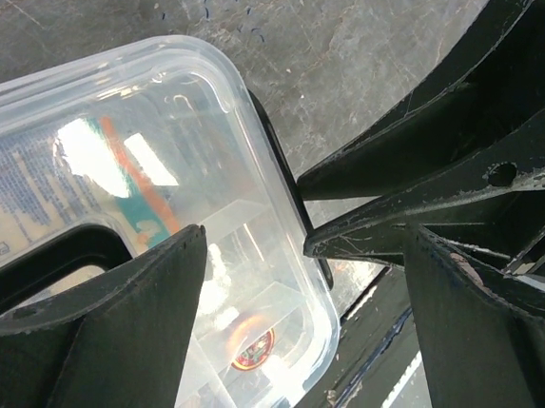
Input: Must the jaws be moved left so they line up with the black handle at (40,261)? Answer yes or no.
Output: yes
